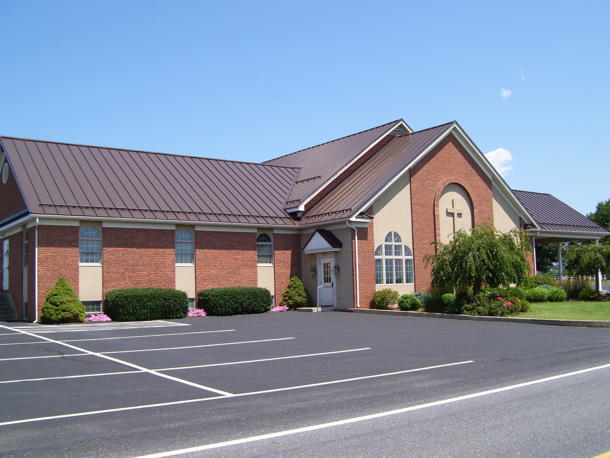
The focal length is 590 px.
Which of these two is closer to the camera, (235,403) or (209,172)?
(235,403)

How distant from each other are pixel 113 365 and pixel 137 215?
12.7 metres

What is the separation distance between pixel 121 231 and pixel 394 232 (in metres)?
12.0

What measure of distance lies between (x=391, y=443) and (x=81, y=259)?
757 inches

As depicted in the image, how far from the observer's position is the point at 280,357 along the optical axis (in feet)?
42.2

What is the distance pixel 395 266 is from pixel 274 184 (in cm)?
806

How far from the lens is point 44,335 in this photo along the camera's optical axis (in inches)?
695

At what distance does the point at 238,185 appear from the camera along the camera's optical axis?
2977cm

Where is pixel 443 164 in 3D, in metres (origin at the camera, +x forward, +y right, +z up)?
(29.80, 6.93, 3.22)

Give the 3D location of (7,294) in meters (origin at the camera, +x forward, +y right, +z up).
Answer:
(25.50, -12.77, -2.81)

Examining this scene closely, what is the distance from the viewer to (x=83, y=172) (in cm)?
2512

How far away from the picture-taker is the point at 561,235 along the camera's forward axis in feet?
116

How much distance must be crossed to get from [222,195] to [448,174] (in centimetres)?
1132

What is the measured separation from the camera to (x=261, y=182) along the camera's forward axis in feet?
102

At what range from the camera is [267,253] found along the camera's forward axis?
2806 cm

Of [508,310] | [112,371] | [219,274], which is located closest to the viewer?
[112,371]

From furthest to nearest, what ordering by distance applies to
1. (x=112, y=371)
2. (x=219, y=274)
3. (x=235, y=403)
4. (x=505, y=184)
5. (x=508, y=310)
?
1. (x=505, y=184)
2. (x=219, y=274)
3. (x=508, y=310)
4. (x=112, y=371)
5. (x=235, y=403)

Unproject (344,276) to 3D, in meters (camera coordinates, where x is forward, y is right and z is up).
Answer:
(26.34, 1.77, -2.10)

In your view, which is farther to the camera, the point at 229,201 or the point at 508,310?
the point at 229,201

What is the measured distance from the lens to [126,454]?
6.02 meters

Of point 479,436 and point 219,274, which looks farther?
point 219,274

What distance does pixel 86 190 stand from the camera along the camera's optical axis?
2392 cm

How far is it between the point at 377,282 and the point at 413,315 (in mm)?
3445
